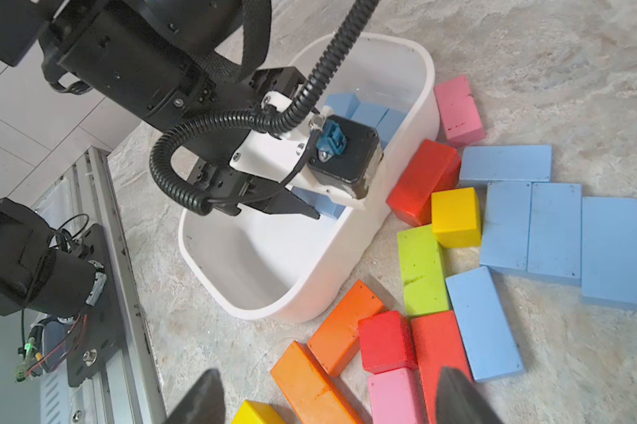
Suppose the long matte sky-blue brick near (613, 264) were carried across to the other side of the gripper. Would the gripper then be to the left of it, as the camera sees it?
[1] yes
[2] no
[2]
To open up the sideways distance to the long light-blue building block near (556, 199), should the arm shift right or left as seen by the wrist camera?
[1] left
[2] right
[1]
